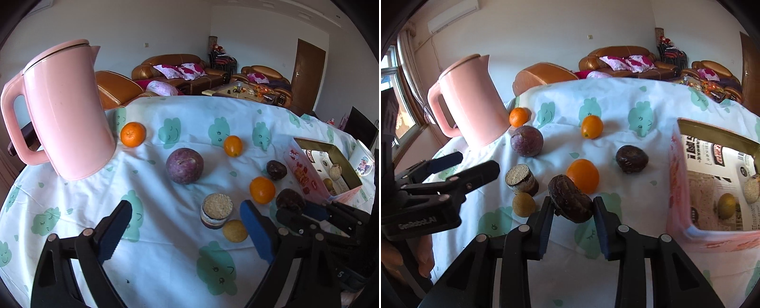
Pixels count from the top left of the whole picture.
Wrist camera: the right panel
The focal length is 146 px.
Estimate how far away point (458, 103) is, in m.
0.23
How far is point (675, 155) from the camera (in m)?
0.13
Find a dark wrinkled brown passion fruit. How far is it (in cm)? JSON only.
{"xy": [570, 201], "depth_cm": 10.3}
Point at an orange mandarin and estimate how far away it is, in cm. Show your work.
Position in the image: (582, 175)
Edge pixels: (573, 161), (596, 189)
Size in pixels = √((596 − 573)² + (189 − 161)²) = 36 px
Actual size ≈ 3.9 cm
Distance from the camera = focal length × actual size ÷ size in pixels = 146 × 3.9 ÷ 36 = 15.8 cm
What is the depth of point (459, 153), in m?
0.16
